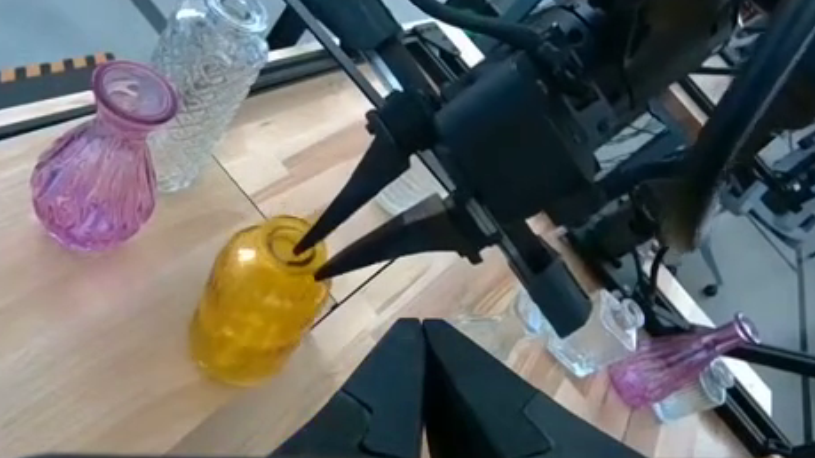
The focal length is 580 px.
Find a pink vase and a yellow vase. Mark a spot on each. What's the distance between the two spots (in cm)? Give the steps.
Pink vase: pixel (93, 176), depth: about 27.6 cm
Yellow vase: pixel (261, 300), depth: about 27.2 cm
Difference across the image: about 10.1 cm
Depth difference = 27.6 - 27.2 = 0.4 cm
Total distance = sqrt(difference across the image^2 + depth difference^2) = sqrt(10.1^2 + 0.4^2) = 10.1 cm
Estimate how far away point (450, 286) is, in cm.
56.2
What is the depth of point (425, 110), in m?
0.237
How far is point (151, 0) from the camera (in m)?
1.805
